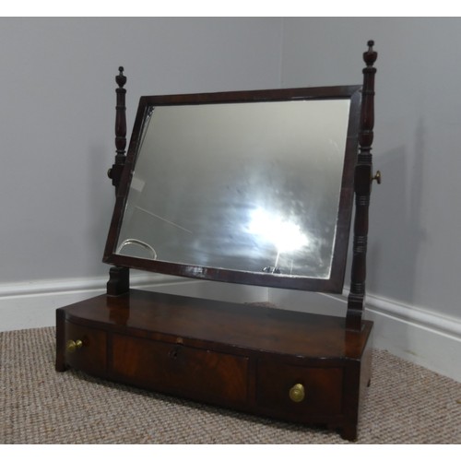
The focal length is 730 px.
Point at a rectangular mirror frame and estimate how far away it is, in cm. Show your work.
Pixel: (238, 274)
Opposite edges: (111, 224), (354, 165)
Size in the image = sqrt((354 - 111)^2 + (224 - 165)^2) = 250 px
Actual size ≈ 39.9 cm
Depth = focal length * actual size / size in the image = 730 * 39.9 / 250 = 116.5 cm
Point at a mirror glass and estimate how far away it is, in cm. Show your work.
Pixel: (238, 188)
Opposite edges: (124, 206), (343, 170)
Size in the image = sqrt((343 - 124)^2 + (206 - 170)^2) = 222 px
Actual size ≈ 36.7 cm
Depth = focal length * actual size / size in the image = 730 * 36.7 / 222 = 120.7 cm
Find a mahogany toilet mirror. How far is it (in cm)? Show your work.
Pixel: (239, 234)
Opposite edges: (197, 397), (280, 90)
Size in the image = sqrt((280 - 197)^2 + (397 - 90)^2) = 318 px
Actual size ≈ 50.8 cm
Depth = focal length * actual size / size in the image = 730 * 50.8 / 318 = 116.6 cm
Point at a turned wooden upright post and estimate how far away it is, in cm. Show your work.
Pixel: (362, 193)
Opposite edges: (354, 328), (371, 41)
Size in the image = sqrt((371 - 354)^2 + (328 - 41)^2) = 288 px
Actual size ≈ 43.4 cm
Depth = focal length * actual size / size in the image = 730 * 43.4 / 288 = 110.0 cm
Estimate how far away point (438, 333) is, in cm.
124.1
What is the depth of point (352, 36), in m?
1.410
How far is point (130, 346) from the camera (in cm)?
111.5
